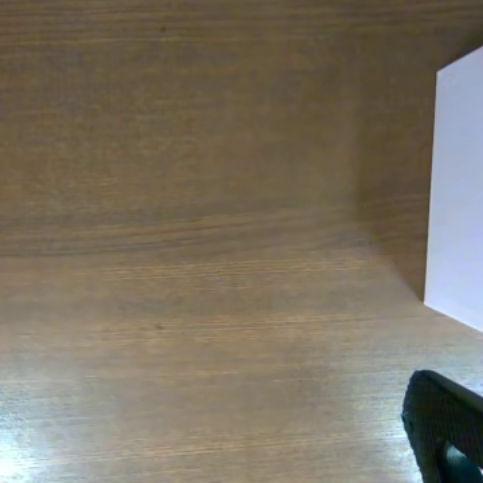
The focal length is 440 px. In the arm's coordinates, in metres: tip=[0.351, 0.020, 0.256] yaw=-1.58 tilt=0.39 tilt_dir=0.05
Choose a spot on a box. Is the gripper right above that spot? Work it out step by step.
Box: at (479, 81)
Where the gripper would land: (209, 263)
Error right in the picture ≈ 0.180 m
Error up in the picture ≈ 0.133 m
Picture right, in the arm's axes = (cos(yaw), sin(yaw)) = (cos(-1.58), sin(-1.58)) = (-0.009, -1.000)
Picture up, in the arm's axes = (-sin(yaw), cos(yaw)) = (1.000, -0.009)
Move = error right × picture right + error up × picture up = 0.180 × (-0.009, -1.000) + 0.133 × (1.000, -0.009) = (0.131, -0.181) m
New position = tip + move = (0.351, 0.020) + (0.131, -0.181) = (0.482, -0.161) m
Length of the move = √(0.131² + (-0.181)²) = 0.223 m
Lined up (within 0.02 m)? 0.223 ≥ 0.02, so no
